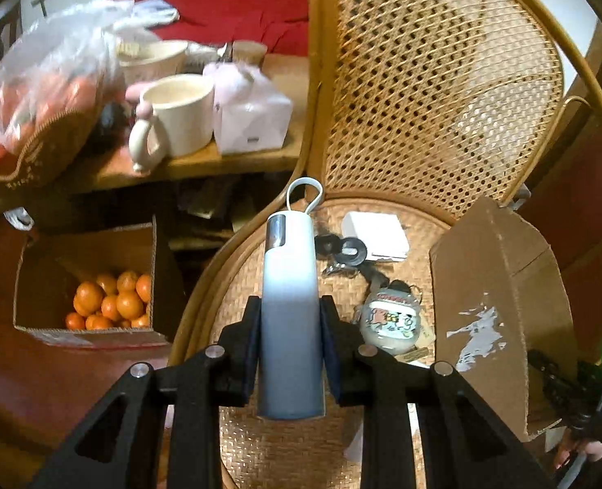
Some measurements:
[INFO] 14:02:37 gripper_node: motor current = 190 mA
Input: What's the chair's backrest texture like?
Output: It has an open woven cane pattern full of small holes.
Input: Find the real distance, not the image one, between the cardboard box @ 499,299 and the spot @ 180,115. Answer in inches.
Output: As the crow flies, the cardboard box @ 499,299 to the spot @ 180,115 is 14.9 inches.
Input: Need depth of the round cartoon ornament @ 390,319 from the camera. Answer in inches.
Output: The round cartoon ornament @ 390,319 appears at a camera distance of 7.8 inches.
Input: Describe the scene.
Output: A black gripper is over a woven chair, with a pale blue bottle-like object with a loop on top between its jaws. The chair also holds a small jar-like item with cartoon markings, a white box and an open cardboard box. To the left are a box of orange fruit and a wooden table with cups and a plastic bag on it.
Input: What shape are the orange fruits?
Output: Round, like small balls
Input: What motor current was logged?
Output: The logged motor current was 190 mA.
